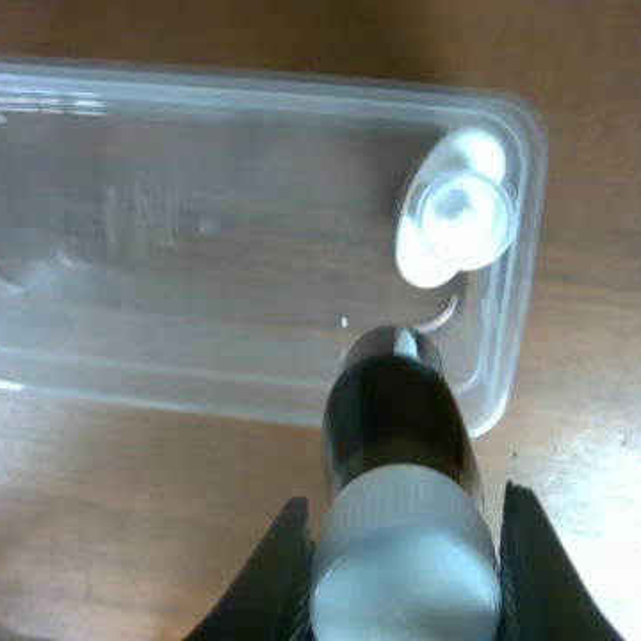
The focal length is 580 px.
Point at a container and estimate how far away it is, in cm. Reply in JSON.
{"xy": [102, 230], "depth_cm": 33.3}
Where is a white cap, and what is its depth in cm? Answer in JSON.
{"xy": [406, 581], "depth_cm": 7.7}
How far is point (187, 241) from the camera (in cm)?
32.9
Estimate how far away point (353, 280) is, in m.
0.33
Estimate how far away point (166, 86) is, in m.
0.31
